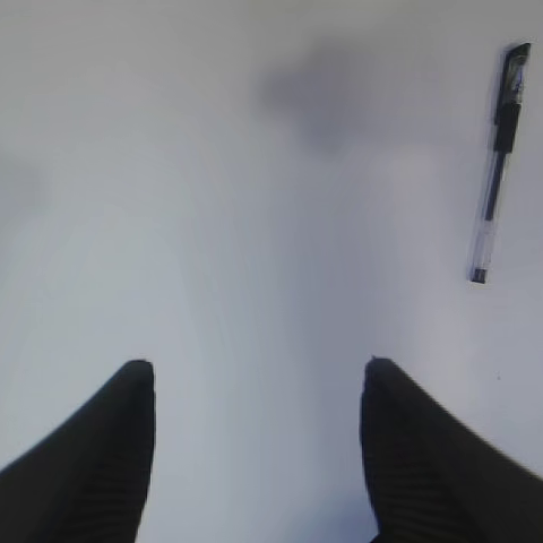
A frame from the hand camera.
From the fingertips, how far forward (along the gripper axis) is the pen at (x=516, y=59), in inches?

10.5

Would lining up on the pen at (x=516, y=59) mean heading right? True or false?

True

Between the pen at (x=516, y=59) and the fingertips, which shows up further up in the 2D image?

The pen at (x=516, y=59)

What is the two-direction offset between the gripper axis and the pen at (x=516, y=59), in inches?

right: 6.4, up: 2.4

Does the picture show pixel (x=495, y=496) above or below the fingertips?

Below

